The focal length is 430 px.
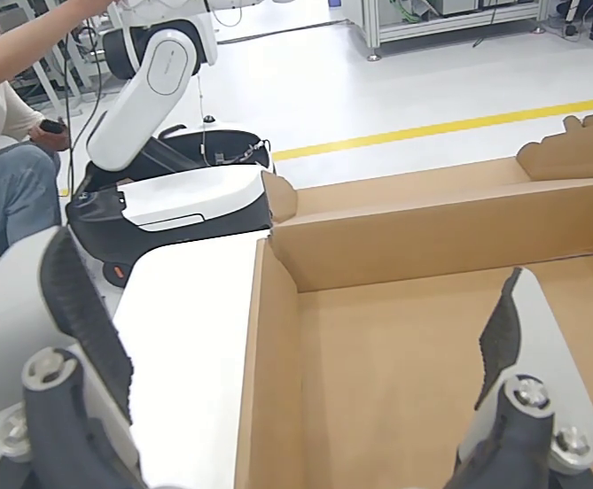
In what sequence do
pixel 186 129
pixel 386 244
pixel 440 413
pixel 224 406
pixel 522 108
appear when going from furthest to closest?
pixel 522 108
pixel 186 129
pixel 386 244
pixel 224 406
pixel 440 413

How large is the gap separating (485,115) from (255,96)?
1437 millimetres

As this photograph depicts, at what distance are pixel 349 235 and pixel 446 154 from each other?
68.34 inches

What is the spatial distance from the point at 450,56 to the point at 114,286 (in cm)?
250.9

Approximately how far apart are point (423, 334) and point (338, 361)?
70 millimetres

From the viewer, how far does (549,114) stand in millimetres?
2053

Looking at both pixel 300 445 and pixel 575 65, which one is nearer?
pixel 300 445

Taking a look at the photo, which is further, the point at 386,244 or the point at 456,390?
the point at 386,244

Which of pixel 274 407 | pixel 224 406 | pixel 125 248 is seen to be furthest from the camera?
pixel 125 248

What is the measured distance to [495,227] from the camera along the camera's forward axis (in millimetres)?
355

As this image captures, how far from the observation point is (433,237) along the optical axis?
362 millimetres

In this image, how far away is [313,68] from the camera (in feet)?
9.84

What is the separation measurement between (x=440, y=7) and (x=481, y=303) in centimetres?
312.8

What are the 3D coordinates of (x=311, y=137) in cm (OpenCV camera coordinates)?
(8.1, -56.6, 225.6)

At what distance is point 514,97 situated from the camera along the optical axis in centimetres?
223.0

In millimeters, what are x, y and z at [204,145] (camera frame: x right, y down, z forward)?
(-353, -379, 1622)

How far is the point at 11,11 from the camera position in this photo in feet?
9.45

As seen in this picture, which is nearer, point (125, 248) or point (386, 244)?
point (386, 244)

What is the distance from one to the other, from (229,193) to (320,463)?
110.2cm

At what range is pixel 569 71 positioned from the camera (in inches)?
92.91

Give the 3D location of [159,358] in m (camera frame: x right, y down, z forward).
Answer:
(-0.119, 0.099, 0.362)

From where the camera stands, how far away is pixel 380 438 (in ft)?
0.88

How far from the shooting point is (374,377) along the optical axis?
304 mm
